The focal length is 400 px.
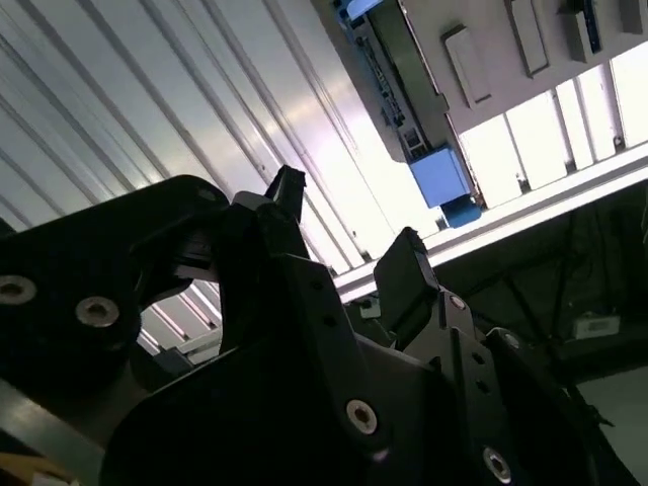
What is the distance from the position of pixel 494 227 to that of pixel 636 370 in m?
1.695

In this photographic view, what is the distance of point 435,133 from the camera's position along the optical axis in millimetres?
181

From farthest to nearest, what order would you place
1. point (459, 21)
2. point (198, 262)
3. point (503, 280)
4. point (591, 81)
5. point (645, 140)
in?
point (503, 280) → point (645, 140) → point (591, 81) → point (459, 21) → point (198, 262)

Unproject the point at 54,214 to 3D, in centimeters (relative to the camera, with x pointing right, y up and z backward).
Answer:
(-26.5, 2.6, -39.1)

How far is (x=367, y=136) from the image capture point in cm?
34.1

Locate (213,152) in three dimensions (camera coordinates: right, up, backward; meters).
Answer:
(-0.097, 0.077, -0.354)

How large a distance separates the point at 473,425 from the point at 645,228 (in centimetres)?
154.1

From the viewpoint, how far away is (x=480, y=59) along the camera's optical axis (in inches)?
11.62

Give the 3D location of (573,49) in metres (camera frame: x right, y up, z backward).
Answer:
(0.179, 0.136, -0.283)

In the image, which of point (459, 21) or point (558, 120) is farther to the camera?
point (558, 120)

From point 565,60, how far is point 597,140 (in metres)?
0.082

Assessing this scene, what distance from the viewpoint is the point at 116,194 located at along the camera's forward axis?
37.9 cm

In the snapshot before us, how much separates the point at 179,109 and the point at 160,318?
0.246m

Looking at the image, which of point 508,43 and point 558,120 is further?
point 558,120

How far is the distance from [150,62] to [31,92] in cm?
10.9

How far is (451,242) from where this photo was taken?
0.394m

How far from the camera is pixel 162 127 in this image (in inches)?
13.51

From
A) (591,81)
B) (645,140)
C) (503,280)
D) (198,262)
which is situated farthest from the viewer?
(503,280)

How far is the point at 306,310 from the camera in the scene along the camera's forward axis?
81mm

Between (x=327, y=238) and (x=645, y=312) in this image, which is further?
(x=645, y=312)

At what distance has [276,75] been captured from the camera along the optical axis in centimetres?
31.8

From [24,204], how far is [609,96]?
530 millimetres

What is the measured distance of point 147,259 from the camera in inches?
3.46
